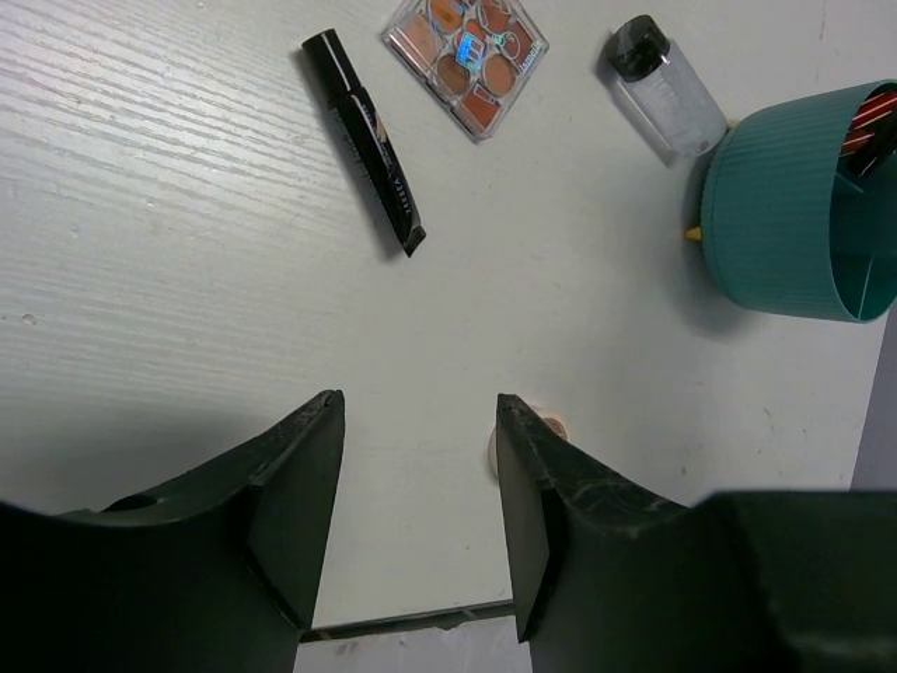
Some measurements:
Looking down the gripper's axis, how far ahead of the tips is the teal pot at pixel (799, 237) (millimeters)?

174 millimeters

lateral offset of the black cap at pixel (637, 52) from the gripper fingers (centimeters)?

right: 11.4 centimeters

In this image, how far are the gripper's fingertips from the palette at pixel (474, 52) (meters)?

0.201 meters

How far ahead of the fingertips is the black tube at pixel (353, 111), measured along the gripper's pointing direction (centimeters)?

13.8 centimeters

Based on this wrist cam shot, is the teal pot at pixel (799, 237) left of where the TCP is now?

no

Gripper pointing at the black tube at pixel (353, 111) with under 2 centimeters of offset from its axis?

no

